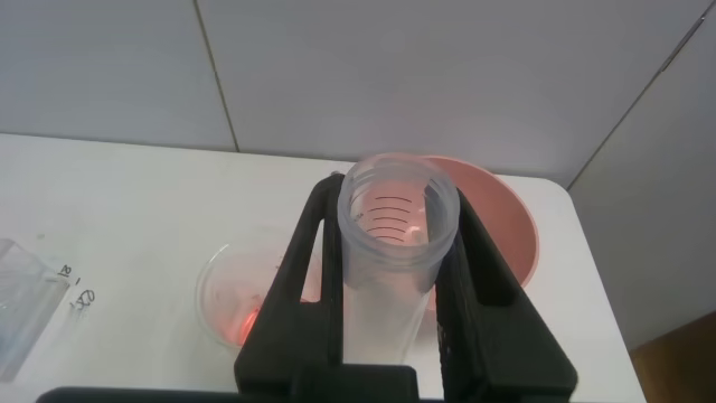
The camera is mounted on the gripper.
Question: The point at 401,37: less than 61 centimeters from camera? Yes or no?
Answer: yes

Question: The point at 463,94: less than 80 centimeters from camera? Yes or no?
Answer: yes

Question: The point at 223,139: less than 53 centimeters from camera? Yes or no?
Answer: yes

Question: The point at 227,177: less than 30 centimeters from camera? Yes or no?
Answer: no

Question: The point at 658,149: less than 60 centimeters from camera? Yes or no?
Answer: yes

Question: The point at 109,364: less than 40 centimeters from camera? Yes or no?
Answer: yes

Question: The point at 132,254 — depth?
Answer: 34.1 centimeters

